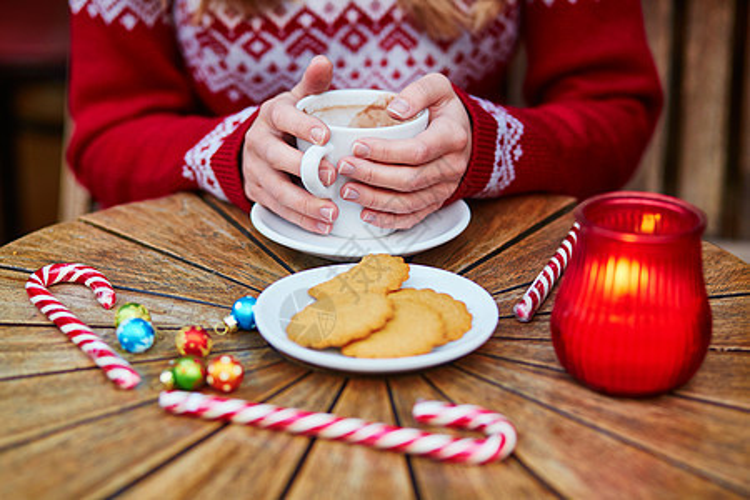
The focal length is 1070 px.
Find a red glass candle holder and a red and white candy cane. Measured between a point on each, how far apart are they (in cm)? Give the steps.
Red glass candle holder: at (634, 295), depth ≈ 56.8 cm
Red and white candy cane: at (362, 427), depth ≈ 55.0 cm
Gap in the image plane ≈ 15.9 cm
Depth gap = 56.8 − 55.0 = 1.8 cm
Total distance = √(gap in the image plane² + depth gap²) = √(15.9² + 1.8²) = 16.0 cm
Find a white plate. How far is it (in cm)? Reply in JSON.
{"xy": [419, 277], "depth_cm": 69.1}
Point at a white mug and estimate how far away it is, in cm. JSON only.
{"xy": [344, 149], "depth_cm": 71.8}
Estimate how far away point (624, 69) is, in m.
0.988
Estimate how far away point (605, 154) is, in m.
0.955
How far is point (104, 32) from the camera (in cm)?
96.6
